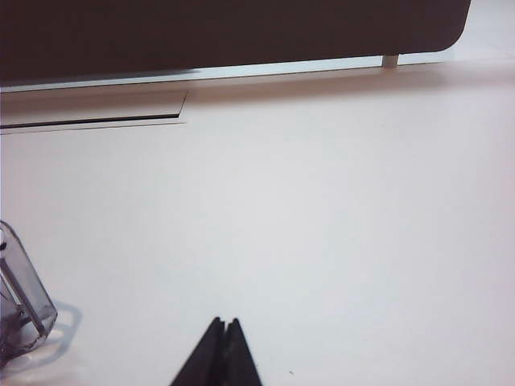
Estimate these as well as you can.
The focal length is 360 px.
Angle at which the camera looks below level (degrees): 37
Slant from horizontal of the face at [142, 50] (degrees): 85
